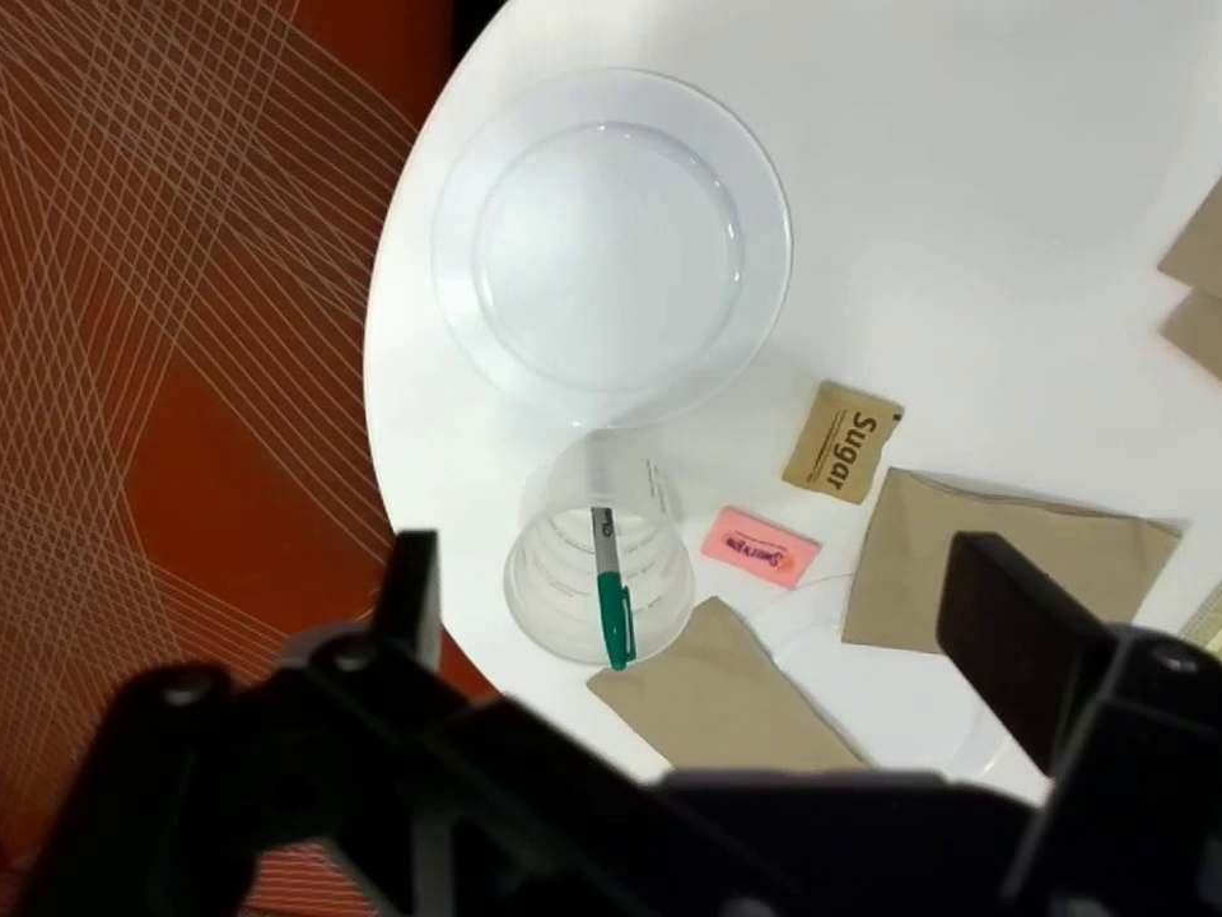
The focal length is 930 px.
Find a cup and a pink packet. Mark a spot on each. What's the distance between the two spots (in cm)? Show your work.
Cup: pixel (603, 473), depth ≈ 50.3 cm
Pink packet: pixel (745, 543), depth ≈ 55.8 cm
Gap in the image plane ≈ 9.9 cm
Depth gap = 55.8 - 50.3 = 5.5 cm
Total distance = √(gap in the image plane² + depth gap²) = √(9.9² + 5.5²) = 11.3 cm
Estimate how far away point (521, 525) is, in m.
0.562
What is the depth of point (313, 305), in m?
0.853
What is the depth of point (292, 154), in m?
0.799
